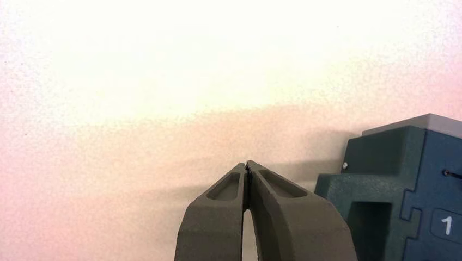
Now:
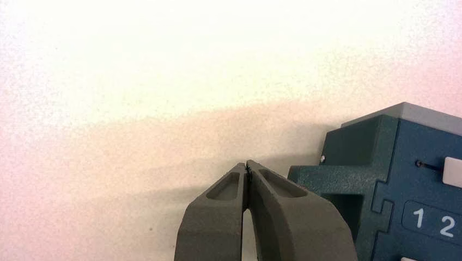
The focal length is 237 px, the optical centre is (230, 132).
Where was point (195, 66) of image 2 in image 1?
[231, 71]
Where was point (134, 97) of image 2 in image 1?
[172, 100]
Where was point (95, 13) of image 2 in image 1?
[136, 19]
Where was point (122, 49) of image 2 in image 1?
[162, 53]
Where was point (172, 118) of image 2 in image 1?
[209, 120]
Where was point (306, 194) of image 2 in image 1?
on the gripper
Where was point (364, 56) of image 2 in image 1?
[397, 64]
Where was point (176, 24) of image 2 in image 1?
[213, 30]
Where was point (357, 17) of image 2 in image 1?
[390, 26]
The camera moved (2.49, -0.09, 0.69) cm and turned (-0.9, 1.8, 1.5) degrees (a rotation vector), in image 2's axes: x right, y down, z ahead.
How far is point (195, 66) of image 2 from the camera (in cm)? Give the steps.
In image 1: (231, 71)
Lens distortion: small
With the camera's turn undone = (231, 71) rotated by (0.9, -1.8, -1.5) degrees = (222, 67)
Parallax in x = 222 - 195 = 27 px
Pixels from centre = 222 - 230 = -8 px
Depth = (focal length × move right - pixels from centre × move ahead) / parallax = (237 × 2.49 - (-8) × 0.69) / 27 = (590.13 - (-5.52)) / 27 = 595.65 / 27 = 22.1 cm
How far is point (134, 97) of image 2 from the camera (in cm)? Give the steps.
In image 1: (172, 100)
Lens distortion: small
With the camera's turn undone = (172, 100) rotated by (0.9, -1.8, -1.5) degrees = (163, 98)
Parallax in x = 163 - 134 = 29 px
Pixels from centre = 163 - 230 = -67 px
Depth = (focal length × move right - pixels from centre × move ahead) / parallax = (237 × 2.49 - (-67) × 0.69) / 29 = (590.13 - (-46.23)) / 29 = 636.36 / 29 = 21.9 cm
